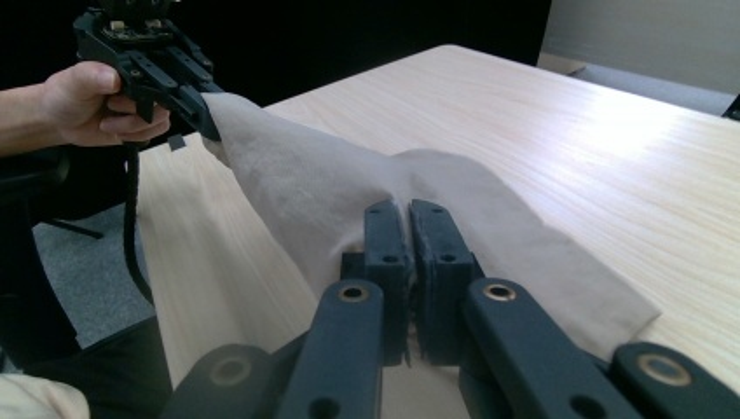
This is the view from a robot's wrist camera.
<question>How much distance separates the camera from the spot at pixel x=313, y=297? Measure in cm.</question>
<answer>About 30.2 cm.</answer>
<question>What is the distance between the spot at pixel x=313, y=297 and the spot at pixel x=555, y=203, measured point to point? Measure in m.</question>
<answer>About 0.236 m.</answer>
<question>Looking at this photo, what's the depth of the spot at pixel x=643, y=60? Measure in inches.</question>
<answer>Somewhere near 55.0 in.</answer>
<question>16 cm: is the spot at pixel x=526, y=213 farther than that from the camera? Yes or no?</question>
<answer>Yes.</answer>
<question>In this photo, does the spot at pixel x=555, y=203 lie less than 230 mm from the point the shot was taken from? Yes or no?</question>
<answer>No.</answer>
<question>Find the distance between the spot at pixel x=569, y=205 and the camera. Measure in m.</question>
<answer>It's about 0.346 m away.</answer>
